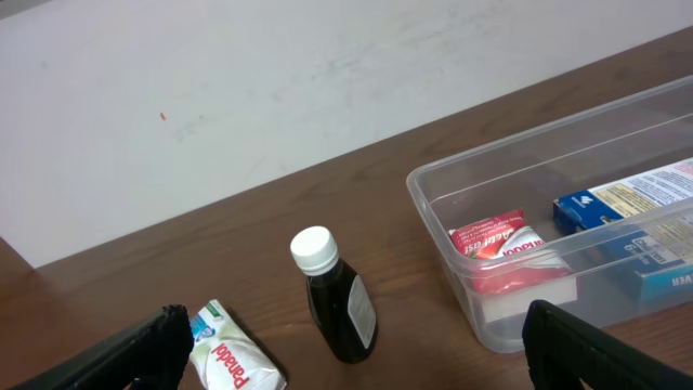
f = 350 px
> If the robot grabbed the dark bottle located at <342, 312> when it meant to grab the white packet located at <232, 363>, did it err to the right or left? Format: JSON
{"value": "right"}
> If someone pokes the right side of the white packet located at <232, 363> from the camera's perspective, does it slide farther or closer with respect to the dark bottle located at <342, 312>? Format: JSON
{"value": "farther"}
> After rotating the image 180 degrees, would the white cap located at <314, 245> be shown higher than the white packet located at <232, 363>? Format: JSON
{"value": "no"}
